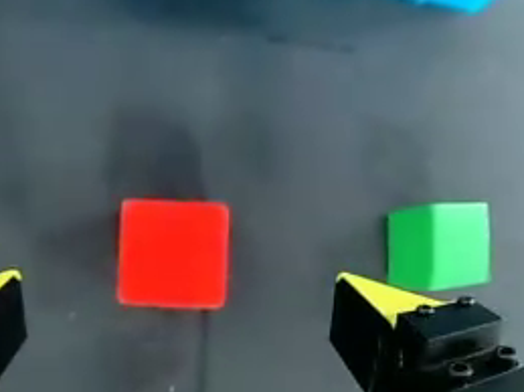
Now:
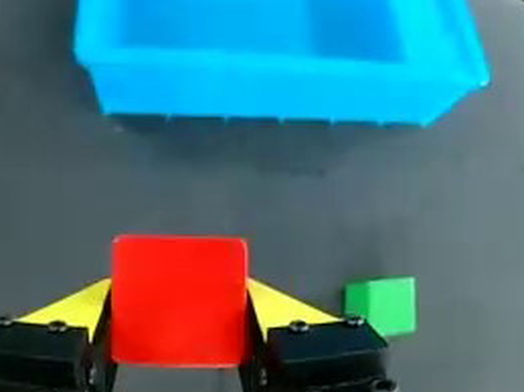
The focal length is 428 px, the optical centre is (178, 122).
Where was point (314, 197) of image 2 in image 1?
[338, 81]
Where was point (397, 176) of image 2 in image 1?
[440, 69]
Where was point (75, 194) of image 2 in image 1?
[6, 67]
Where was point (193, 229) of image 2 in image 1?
[169, 115]
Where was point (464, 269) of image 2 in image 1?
[518, 198]
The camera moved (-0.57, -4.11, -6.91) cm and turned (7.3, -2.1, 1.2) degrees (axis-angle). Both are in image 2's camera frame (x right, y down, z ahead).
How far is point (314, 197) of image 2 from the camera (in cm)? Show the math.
Match in image 1: (338, 81)
Lens distortion: too large to triangulate
Depth ≈ 24.0 cm
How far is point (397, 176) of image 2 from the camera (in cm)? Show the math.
Match in image 1: (440, 69)
Lens distortion: too large to triangulate
Depth ≈ 24.7 cm
